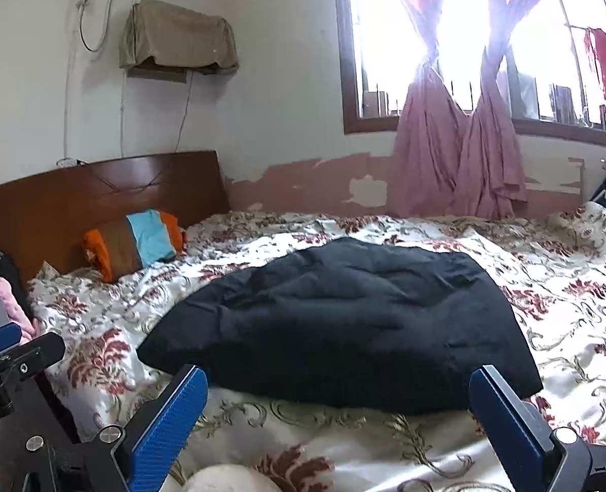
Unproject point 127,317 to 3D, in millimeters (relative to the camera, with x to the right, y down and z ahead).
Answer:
(-362, 134, 551)

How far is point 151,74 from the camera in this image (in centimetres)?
145.8

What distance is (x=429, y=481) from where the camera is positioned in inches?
7.69

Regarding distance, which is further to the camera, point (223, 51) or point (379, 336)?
point (223, 51)

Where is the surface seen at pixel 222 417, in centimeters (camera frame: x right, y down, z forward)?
(-10.2, 20.1, 32.4)

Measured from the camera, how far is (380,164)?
1.553 metres

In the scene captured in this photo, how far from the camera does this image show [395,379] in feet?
0.952

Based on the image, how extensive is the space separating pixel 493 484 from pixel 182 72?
2.217 metres

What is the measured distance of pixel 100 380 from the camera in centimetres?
40.6

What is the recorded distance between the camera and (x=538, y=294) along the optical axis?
0.542m

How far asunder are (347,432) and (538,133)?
59.85 inches

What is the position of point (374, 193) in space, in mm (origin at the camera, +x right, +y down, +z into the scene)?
(371, -282, 1602)

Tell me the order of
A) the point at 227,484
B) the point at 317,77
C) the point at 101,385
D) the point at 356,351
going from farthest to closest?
the point at 317,77 > the point at 101,385 > the point at 356,351 > the point at 227,484

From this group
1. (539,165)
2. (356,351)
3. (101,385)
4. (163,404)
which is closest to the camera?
(163,404)

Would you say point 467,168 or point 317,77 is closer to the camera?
point 467,168

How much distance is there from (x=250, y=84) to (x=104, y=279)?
1.443m

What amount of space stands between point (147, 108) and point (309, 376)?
5.775 ft

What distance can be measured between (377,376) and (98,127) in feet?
5.381

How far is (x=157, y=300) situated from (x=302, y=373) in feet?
1.374

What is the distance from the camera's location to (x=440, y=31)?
120.6cm

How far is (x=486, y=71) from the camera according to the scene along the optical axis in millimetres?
1122

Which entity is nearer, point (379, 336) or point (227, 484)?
point (227, 484)

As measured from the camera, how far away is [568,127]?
1.002 meters
